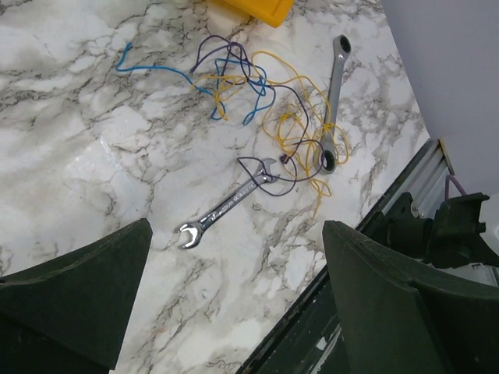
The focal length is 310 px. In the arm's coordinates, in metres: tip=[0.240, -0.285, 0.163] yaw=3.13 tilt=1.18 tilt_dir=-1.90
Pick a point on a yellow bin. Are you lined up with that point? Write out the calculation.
Yellow bin: at (270, 12)
Where the gripper would land if lowered vertically: (142, 238)
Gap right in the image: about 0.110 m
Gap up in the image: about 0.253 m
Image right, in the arm's axes = (cos(yaw), sin(yaw)) = (cos(3.13), sin(3.13)) = (-1.000, 0.012)
Image up, in the arm's axes = (-sin(yaw), cos(yaw)) = (-0.012, -1.000)
Move = gap right * image right + gap up * image up = 0.110 * (-1.000, 0.012) + 0.253 * (-0.012, -1.000) = (-0.113, -0.252) m
Goal = tip + move = (0.240, -0.285) + (-0.113, -0.252) = (0.127, -0.537) m
Distance to move = sqrt((-0.113)^2 + (-0.252)^2) = 0.276 m
Lined up (within 0.02 m)? 0.276 >= 0.02, so no
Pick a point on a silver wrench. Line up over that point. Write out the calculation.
Silver wrench: at (196, 227)
Where the gripper would land if lowered vertically: (142, 238)
Gap right in the image: about 0.050 m
Gap up in the image: about 0.011 m
Image right, in the arm's axes = (cos(yaw), sin(yaw)) = (cos(3.13), sin(3.13)) = (-1.000, 0.012)
Image up, in the arm's axes = (-sin(yaw), cos(yaw)) = (-0.012, -1.000)
Move = gap right * image right + gap up * image up = 0.050 * (-1.000, 0.012) + 0.011 * (-0.012, -1.000) = (-0.050, -0.010) m
Goal = tip + move = (0.240, -0.285) + (-0.050, -0.010) = (0.190, -0.295) m
Distance to move = sqrt((-0.050)^2 + (-0.010)^2) = 0.051 m
Lined up before moving (within 0.02 m)? 0.051 >= 0.02, so no
